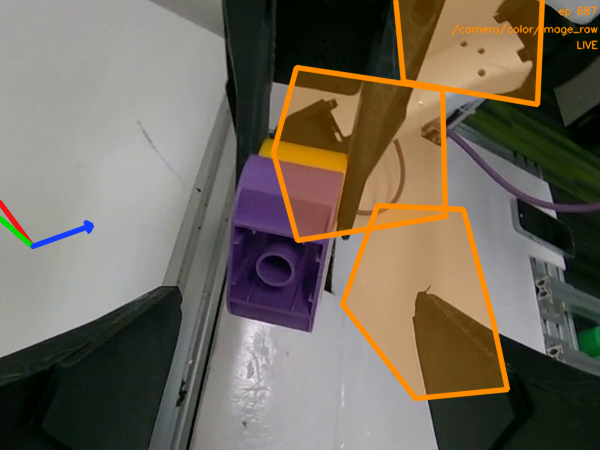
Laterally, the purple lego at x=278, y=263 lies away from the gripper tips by 6 mm left.
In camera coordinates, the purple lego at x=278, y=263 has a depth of 158 mm.
